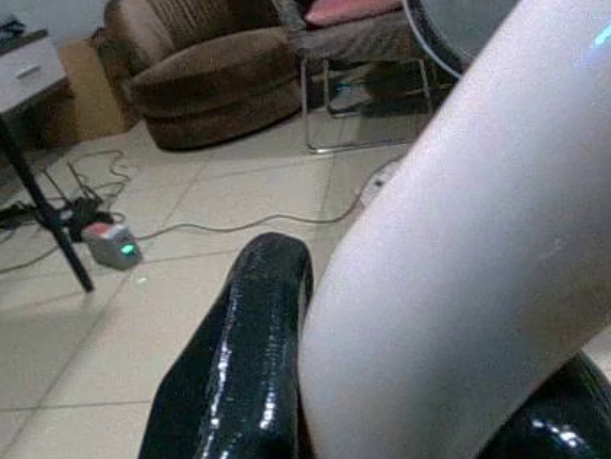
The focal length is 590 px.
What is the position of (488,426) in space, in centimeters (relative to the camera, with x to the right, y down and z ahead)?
(1.9, 2.0, 6.0)

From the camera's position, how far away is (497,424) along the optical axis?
0.061m

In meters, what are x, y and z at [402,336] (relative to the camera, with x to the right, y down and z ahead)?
(0.009, 0.010, 0.057)

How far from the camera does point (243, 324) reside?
0.066 metres

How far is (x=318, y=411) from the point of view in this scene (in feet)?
0.205

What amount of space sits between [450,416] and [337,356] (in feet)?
0.041

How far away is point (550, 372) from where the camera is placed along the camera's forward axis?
60 millimetres

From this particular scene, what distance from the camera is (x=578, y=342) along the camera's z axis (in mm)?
59

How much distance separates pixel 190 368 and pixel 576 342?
0.129 ft

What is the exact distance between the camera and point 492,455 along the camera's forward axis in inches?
2.41

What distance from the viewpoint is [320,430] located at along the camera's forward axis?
0.206ft

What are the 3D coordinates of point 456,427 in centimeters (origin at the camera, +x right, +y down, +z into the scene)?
(1.5, 2.0, 5.9)

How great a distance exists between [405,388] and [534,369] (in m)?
0.013

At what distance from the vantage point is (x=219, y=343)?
0.064m

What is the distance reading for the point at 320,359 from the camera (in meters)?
0.062
